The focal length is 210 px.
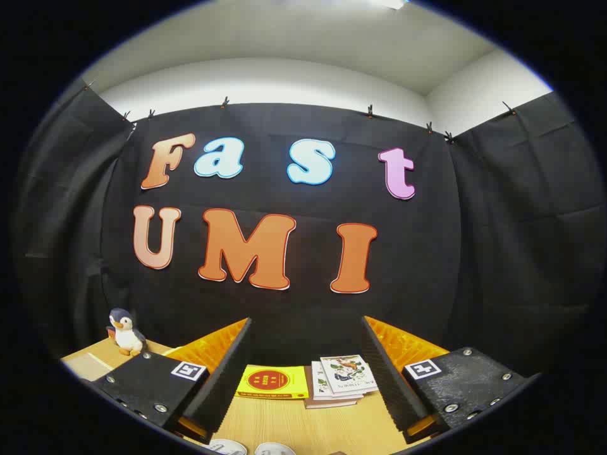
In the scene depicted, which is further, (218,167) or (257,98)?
(257,98)

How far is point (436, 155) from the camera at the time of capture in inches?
34.62

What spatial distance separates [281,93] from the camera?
1108mm

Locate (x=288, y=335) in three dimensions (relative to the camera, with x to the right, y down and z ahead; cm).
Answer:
(-6.2, 47.6, 69.5)

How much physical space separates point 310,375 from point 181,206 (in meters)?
0.893

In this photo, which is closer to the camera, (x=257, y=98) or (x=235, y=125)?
(x=235, y=125)

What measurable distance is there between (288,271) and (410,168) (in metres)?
0.760

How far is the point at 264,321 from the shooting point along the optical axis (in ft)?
2.309

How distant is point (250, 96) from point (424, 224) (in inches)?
52.84

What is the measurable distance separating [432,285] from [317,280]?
51.7 centimetres

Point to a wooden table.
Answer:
(301,423)

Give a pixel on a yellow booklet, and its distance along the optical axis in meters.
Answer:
(272, 382), 0.457 meters

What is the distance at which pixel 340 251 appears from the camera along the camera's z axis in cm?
76.1

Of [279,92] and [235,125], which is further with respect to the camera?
[279,92]

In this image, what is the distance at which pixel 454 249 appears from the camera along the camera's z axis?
31.02 inches

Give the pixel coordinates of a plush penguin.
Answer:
[125,332]

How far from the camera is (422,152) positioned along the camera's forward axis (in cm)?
87.7

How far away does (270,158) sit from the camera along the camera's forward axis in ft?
2.699

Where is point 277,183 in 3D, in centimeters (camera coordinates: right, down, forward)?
(-10.1, -20.0, 80.1)

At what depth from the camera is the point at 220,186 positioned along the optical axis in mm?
794
